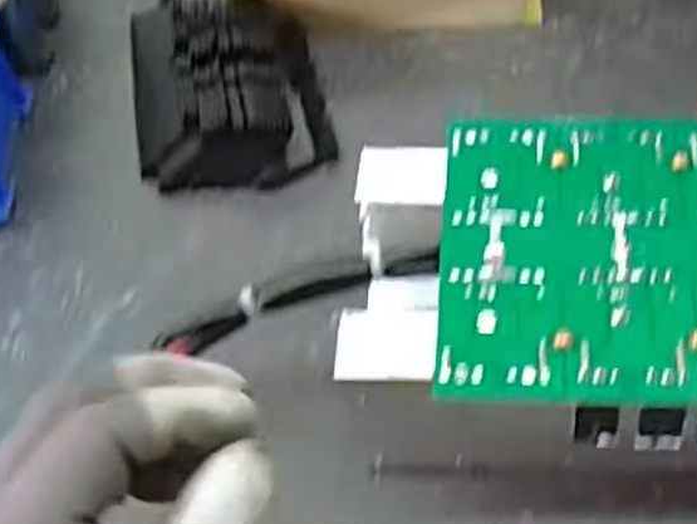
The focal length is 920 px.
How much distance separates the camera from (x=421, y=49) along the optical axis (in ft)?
1.740

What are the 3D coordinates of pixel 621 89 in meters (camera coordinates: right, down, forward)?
(0.149, -0.094, 0.493)

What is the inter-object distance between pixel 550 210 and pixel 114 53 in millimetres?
304

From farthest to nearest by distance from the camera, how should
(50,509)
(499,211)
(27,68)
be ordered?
(27,68)
(499,211)
(50,509)

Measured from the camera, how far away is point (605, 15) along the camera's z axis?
527mm

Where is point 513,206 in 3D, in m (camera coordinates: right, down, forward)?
(0.063, -0.021, 0.349)

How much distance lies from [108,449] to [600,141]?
0.221 metres

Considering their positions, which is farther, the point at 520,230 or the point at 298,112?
the point at 298,112

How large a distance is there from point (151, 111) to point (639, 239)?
28.9cm

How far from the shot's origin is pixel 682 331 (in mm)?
307

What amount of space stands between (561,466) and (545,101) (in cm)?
21.4

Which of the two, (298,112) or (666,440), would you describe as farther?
(298,112)

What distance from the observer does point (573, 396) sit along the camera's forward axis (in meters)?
0.301

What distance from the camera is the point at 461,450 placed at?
382 mm

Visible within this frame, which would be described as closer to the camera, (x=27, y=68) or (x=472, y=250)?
(x=472, y=250)

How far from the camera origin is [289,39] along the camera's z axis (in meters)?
0.535

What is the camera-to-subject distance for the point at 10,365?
1.443ft

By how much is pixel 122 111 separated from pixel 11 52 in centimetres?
6.2

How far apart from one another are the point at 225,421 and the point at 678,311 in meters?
0.160

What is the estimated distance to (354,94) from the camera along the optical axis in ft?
1.671

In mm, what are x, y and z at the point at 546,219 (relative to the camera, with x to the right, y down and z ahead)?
(75, -16, 344)

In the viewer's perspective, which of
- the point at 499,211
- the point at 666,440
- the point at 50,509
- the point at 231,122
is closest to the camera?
the point at 50,509

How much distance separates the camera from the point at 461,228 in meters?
0.345
